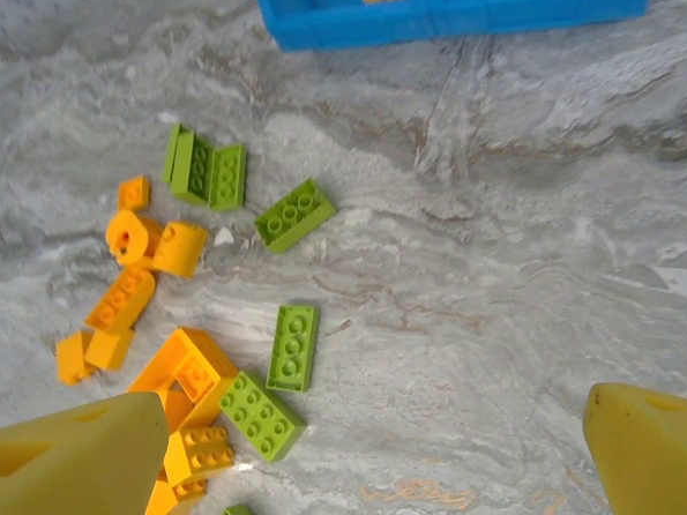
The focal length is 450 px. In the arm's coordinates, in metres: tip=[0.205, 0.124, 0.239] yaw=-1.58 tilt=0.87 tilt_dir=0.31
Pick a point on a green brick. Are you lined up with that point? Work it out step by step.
Green brick: at (293, 346)
Where the gripper would land, going straight down: (498, 409)
Offset right in the image ≈ -0.147 m
Offset up in the image ≈ 0.049 m
Image right, in the arm's axes = (cos(yaw), sin(yaw)) = (cos(-1.58), sin(-1.58)) = (-0.009, -1.000)
Image up, in the arm's axes = (-sin(yaw), cos(yaw)) = (1.000, -0.009)
Move = offset right · image right + offset up · image up = -0.147 · (-0.009, -1.000) + 0.049 · (1.000, -0.009) = (0.050, 0.147) m
Goal = tip + move = (0.205, 0.124) + (0.050, 0.147) = (0.255, 0.271) m
Distance to move = √(0.050² + 0.147²) = 0.155 m
Lined up (within 0.02 m)? 0.155 ≥ 0.02, so no
